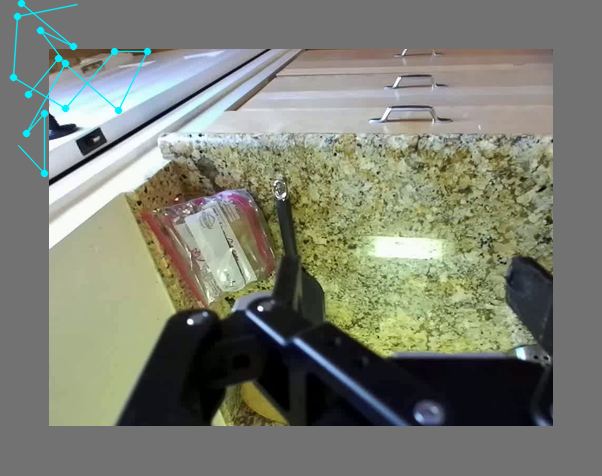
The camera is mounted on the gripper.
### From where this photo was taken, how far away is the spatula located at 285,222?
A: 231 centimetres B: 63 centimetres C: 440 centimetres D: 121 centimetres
B

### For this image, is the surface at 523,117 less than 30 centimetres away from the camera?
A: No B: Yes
A

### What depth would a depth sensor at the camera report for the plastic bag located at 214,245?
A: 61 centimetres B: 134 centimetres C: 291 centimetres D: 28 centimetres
A

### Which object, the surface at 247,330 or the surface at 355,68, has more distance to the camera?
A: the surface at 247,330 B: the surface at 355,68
B

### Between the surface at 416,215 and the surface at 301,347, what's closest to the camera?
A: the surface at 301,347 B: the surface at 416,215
A

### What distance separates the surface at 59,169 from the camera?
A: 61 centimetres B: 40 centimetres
A

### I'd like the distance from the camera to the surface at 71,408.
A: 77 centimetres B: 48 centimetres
B

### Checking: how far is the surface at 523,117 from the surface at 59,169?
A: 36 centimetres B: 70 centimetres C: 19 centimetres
B

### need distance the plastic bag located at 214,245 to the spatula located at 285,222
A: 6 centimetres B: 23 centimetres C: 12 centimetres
C

